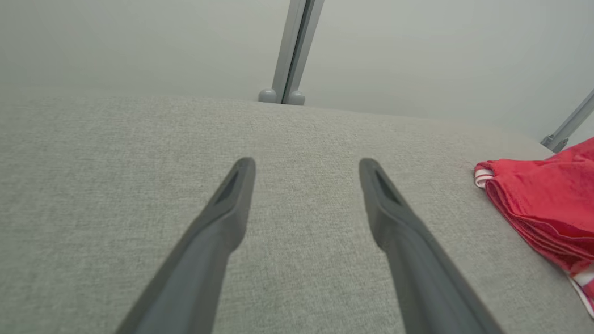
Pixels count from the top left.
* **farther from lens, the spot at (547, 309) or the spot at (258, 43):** the spot at (258, 43)
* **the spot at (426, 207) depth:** 23 centimetres
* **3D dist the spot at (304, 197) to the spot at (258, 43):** 43 centimetres
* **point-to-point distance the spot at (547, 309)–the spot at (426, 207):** 11 centimetres
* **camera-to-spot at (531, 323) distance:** 18 centimetres
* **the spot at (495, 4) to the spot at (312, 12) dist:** 43 centimetres
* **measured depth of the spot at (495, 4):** 57 centimetres
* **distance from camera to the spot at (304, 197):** 21 centimetres
